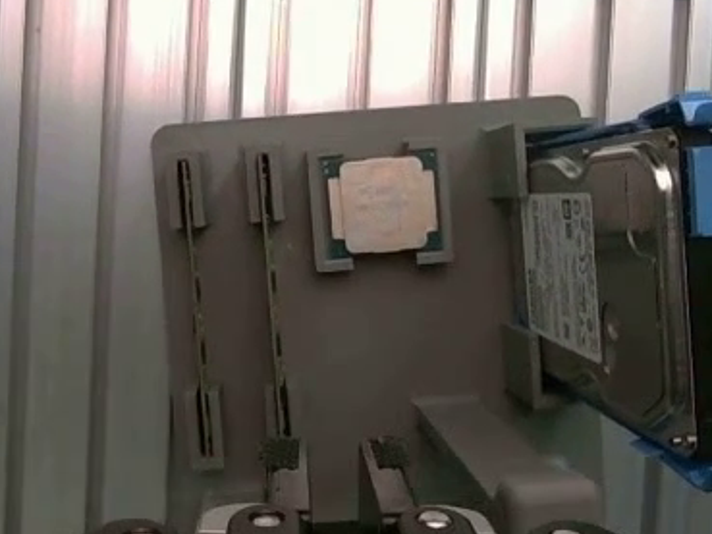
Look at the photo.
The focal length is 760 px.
Q1. Estimate depth: the silver labelled hard drive at (624, 297). Give it in metres. Digits only.
A1. 0.262

Q2. depth check: the spot at pixel (47, 162) vs the spot at pixel (678, 346), which is farther
A2. spot at pixel (47, 162)

Q3. Tell me if the spot at pixel (454, 236) is nearer to the camera than 0.8 m.
A3. yes

Q4. Give the 3D distance separating the silver labelled hard drive at (624, 297) and the square silver processor chip at (379, 207). Give it in metres. Digits only.
A4. 0.125

Q5. distance the spot at pixel (454, 236) and the spot at pixel (47, 162)
Give it in metres. Digits only.
A5. 0.200

